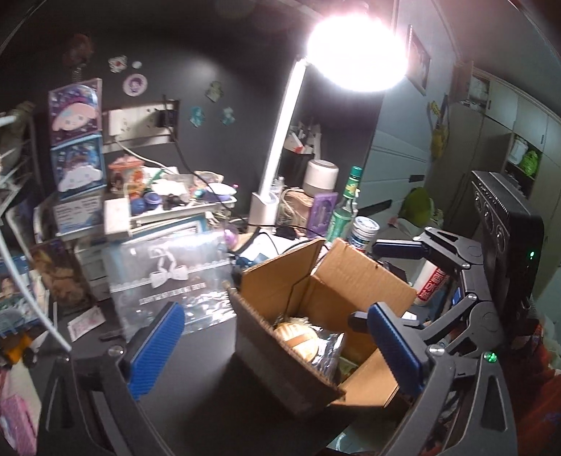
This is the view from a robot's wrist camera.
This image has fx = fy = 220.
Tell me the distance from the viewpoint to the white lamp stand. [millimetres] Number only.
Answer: 495
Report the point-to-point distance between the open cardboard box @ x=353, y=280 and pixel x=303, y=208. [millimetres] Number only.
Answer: 344
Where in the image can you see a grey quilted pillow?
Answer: Not in view
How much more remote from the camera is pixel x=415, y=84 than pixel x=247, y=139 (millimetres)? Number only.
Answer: 484
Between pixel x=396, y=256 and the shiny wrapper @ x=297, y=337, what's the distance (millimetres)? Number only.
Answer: 173
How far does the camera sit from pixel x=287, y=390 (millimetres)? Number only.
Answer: 208
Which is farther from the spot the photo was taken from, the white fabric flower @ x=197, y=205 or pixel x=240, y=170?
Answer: No white fabric flower in view
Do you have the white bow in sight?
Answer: Yep
